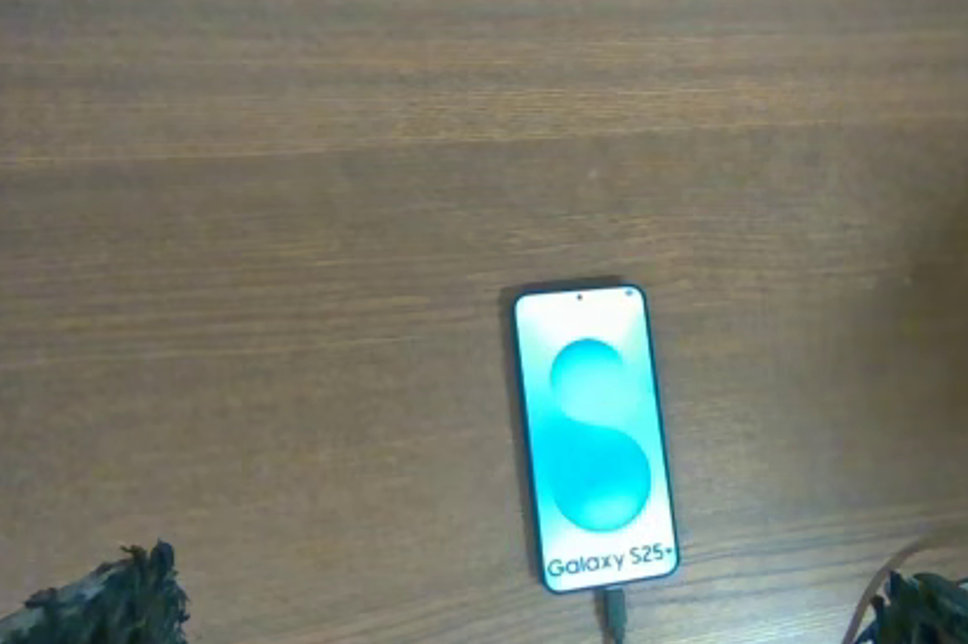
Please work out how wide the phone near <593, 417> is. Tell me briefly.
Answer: The span of the phone near <593, 417> from edge to edge is 7.3cm.
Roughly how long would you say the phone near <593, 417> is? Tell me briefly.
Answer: The true length of the phone near <593, 417>, not its pixel size, is 15.7cm.
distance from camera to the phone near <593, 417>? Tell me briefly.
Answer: Looking through the camera, the phone near <593, 417> is about 40.9cm away.
